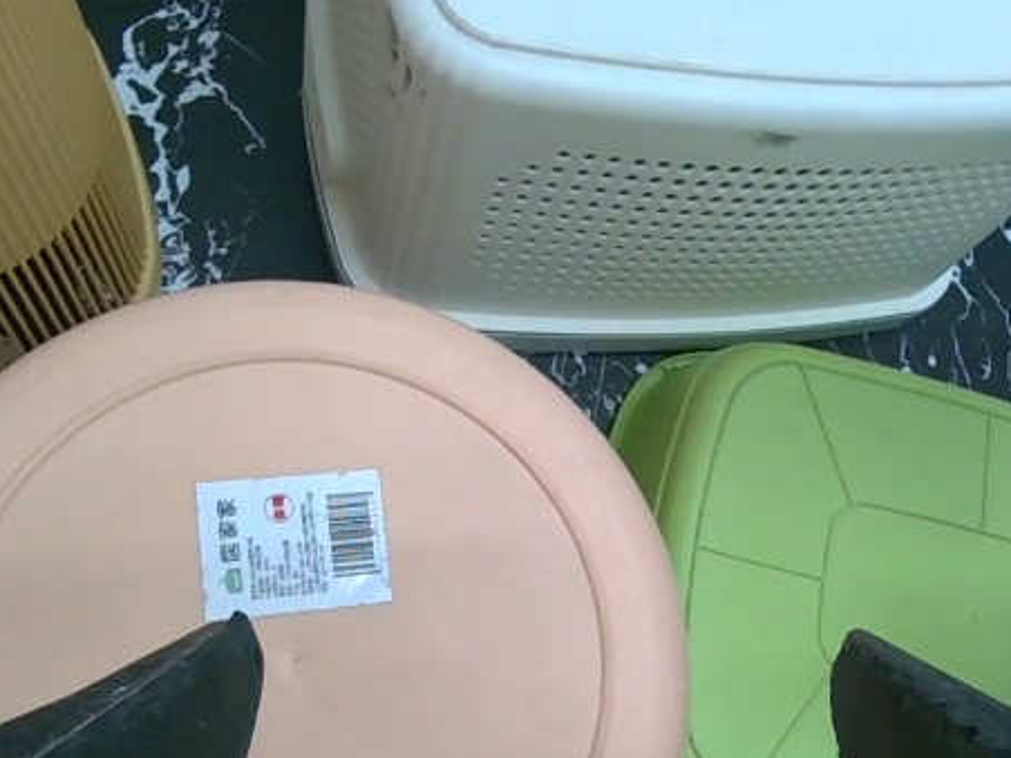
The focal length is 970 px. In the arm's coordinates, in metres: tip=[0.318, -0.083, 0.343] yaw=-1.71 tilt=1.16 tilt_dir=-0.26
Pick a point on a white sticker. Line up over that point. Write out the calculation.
White sticker: pixel (289, 526)
Going straight down, the gripper lands at: (450, 699)
Gap right in the picture ≈ -0.040 m
Gap up in the picture ≈ 0.041 m
Picture right, in the arm's axes = (cos(yaw), sin(yaw)) = (cos(-1.71), sin(-1.71)) = (-0.139, -0.990)
Picture up, in the arm's axes = (-sin(yaw), cos(yaw)) = (0.990, -0.139)
Move = gap right × picture right + gap up × picture up = -0.040 × (-0.139, -0.990) + 0.041 × (0.990, -0.139) = (0.046, 0.034) m
Goal = tip + move = (0.318, -0.083) + (0.046, 0.034) = (0.364, -0.049) m
Distance to move = √(0.046² + 0.034²) = 0.057 m
Lined up before the move (within 0.02 m)? 0.057 ≥ 0.02, so no
